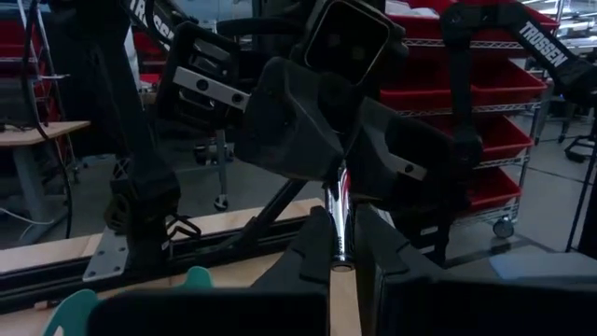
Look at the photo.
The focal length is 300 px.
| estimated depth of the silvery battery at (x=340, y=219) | 0.094 m |
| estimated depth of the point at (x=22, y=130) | 2.098 m |
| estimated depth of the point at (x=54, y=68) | 2.820 m |
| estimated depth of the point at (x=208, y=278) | 0.353 m |
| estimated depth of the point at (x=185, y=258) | 0.463 m |
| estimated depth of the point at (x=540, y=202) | 2.630 m |
